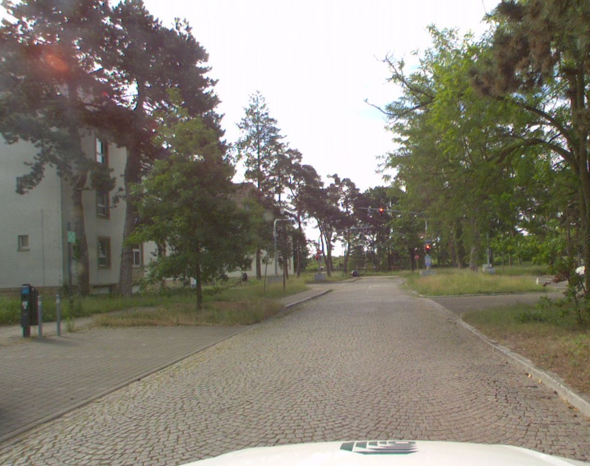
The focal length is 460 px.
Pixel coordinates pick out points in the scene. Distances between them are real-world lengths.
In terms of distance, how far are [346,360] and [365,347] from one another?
1136 mm

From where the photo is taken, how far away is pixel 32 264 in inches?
1194

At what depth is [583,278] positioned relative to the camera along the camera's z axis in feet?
27.7

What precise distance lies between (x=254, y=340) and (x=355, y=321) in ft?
11.7

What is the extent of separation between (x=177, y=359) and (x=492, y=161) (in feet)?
34.3

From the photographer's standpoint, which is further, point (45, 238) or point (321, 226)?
point (321, 226)

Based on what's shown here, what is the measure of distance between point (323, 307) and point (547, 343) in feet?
42.3

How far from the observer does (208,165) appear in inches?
679

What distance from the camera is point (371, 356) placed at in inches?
302

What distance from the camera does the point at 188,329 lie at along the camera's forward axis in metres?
14.0

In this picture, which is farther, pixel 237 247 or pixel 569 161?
pixel 237 247

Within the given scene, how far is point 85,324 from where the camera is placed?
53.1 ft

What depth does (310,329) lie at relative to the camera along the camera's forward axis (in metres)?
11.9

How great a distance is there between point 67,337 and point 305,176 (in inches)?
1985

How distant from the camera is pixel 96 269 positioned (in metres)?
33.2

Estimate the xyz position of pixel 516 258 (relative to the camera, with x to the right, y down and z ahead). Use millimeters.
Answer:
(4741, 530, 9197)

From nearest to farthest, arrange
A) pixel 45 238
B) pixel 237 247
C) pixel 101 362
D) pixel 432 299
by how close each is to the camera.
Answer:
pixel 101 362, pixel 237 247, pixel 432 299, pixel 45 238

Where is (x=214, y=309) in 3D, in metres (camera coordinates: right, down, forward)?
(-2.93, 2.93, 18.31)

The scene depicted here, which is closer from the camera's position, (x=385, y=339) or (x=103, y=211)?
(x=385, y=339)

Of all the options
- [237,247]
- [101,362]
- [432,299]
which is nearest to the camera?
[101,362]

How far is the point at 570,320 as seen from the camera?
367 inches

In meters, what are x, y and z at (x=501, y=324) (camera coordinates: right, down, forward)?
(4.48, 1.95, 9.30)

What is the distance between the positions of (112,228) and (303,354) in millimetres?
29941
